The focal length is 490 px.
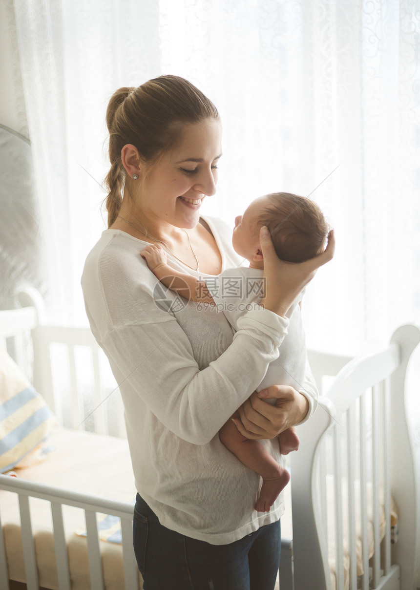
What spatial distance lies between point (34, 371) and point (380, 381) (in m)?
1.33

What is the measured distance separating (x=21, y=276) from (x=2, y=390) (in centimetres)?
54

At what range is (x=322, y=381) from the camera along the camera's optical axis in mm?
1449

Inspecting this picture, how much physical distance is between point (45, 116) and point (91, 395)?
1.07 metres

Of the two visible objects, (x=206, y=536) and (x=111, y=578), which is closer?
(x=206, y=536)

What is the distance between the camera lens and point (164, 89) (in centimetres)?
74

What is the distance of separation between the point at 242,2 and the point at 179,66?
26 centimetres

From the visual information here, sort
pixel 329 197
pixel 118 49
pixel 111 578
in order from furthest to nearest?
pixel 118 49
pixel 329 197
pixel 111 578

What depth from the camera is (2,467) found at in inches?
57.9

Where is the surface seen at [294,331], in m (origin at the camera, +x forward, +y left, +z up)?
(0.79, -0.14, -0.06)

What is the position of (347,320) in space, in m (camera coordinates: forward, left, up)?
(1.43, -0.40, -0.07)

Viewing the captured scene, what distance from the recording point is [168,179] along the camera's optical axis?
2.50 feet

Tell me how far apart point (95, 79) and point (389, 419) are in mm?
1448

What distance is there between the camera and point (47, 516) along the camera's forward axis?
1278 millimetres

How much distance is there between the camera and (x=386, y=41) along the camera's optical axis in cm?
125

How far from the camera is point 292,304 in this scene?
0.74m

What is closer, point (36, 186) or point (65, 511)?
point (65, 511)

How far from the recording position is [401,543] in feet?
4.30

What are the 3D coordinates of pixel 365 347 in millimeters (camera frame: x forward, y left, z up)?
(1426, -456, -154)

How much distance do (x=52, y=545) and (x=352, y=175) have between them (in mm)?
1229

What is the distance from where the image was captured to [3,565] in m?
1.25

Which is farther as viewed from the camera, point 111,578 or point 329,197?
point 329,197

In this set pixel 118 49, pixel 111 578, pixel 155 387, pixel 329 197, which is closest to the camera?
pixel 155 387
